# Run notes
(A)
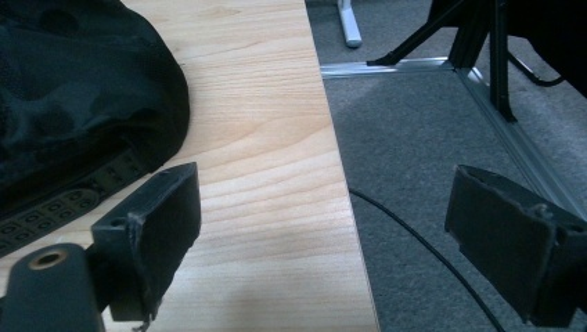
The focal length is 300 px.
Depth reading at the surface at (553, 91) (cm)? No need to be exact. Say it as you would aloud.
One hundred eleven centimetres.
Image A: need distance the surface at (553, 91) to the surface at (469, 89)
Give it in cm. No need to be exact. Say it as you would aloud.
Twenty-nine centimetres.
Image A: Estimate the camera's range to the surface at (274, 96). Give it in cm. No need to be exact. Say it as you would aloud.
Twenty centimetres.
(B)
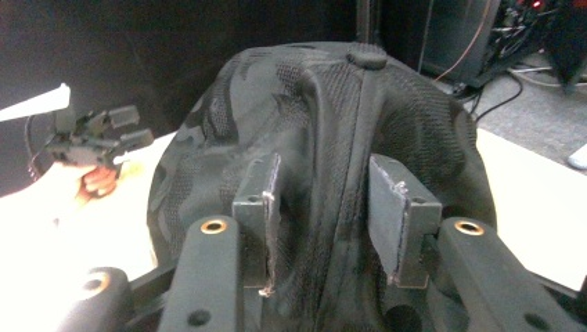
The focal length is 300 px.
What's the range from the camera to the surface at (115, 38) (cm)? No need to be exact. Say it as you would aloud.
One hundred eleven centimetres.
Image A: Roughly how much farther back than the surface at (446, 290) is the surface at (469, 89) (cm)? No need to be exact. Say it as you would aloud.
Forty-four centimetres.
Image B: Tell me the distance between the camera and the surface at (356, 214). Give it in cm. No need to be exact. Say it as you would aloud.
Ten centimetres.
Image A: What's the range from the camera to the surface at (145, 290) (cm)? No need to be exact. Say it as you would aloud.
Seven centimetres.
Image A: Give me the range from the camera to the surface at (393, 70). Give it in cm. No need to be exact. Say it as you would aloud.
One hundred twenty-seven centimetres.
